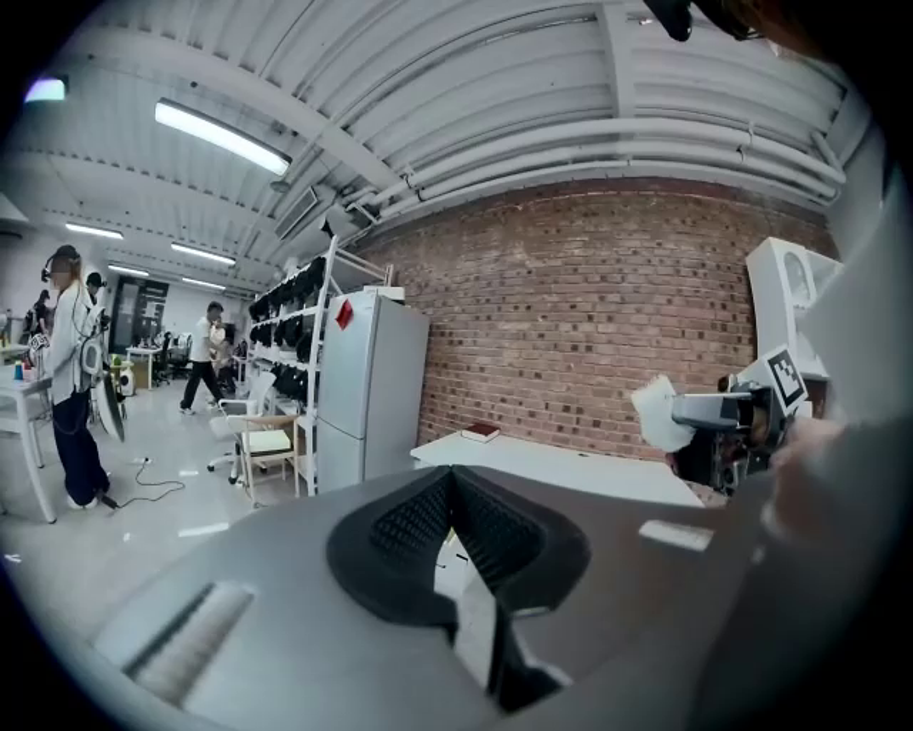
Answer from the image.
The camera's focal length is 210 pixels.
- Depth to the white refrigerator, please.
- 1165 millimetres.
